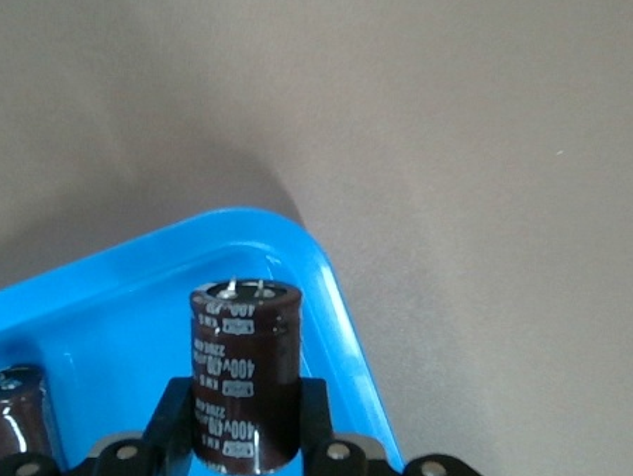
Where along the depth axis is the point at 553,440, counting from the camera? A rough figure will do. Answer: 264 millimetres
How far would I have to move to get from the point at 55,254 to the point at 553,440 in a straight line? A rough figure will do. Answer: 239 millimetres
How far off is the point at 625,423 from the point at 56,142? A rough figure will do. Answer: 281 millimetres
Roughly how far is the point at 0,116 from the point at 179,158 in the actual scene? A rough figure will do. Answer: 70 millimetres
